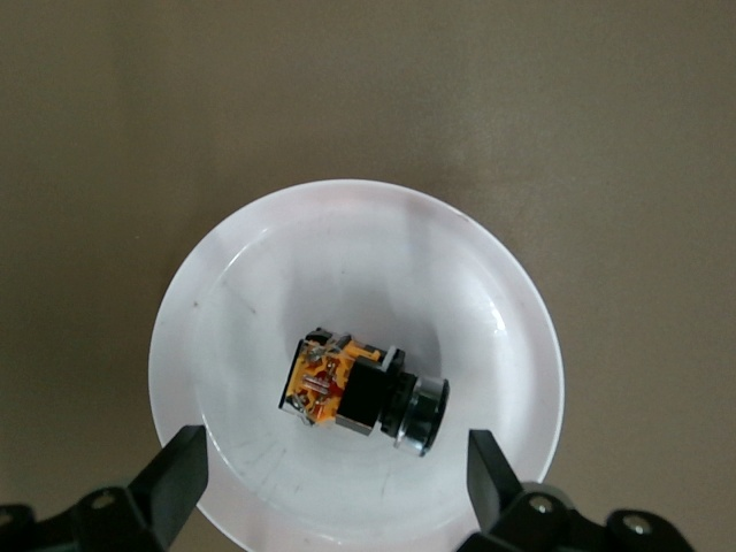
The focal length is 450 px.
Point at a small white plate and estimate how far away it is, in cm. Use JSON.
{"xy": [376, 261], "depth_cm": 20.4}
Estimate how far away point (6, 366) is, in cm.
23.5
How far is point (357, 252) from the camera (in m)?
0.204
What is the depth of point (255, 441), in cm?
21.9
